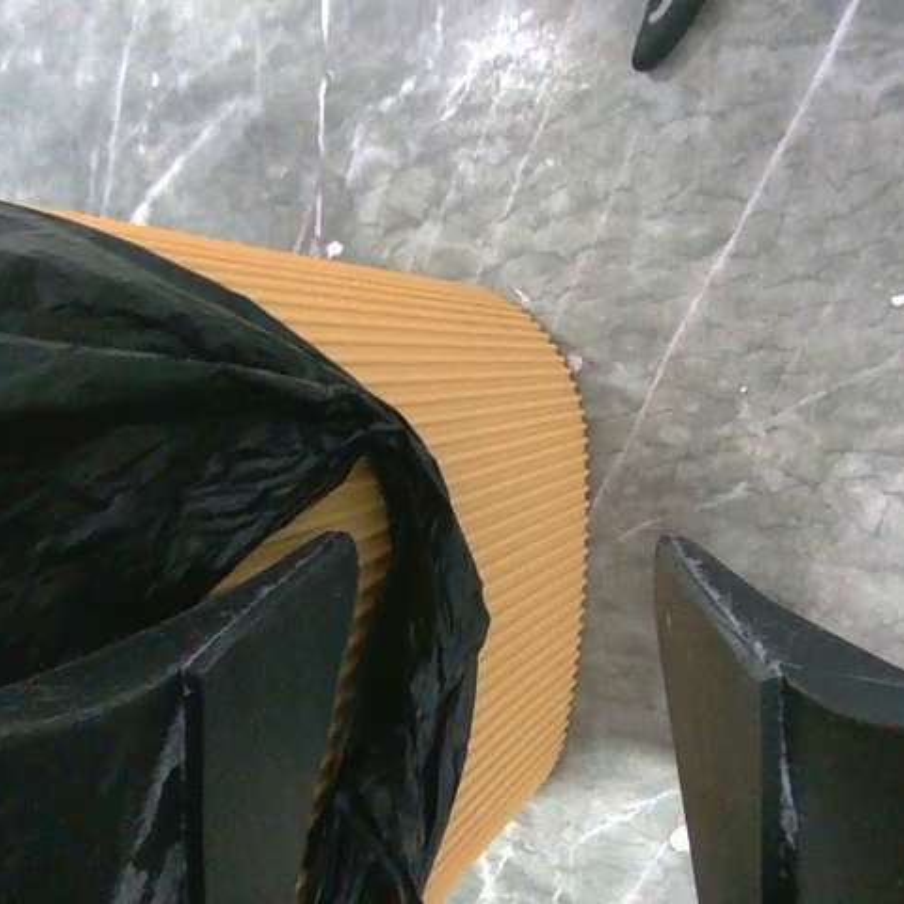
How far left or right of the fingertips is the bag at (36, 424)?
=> Left: 2.2 inches.
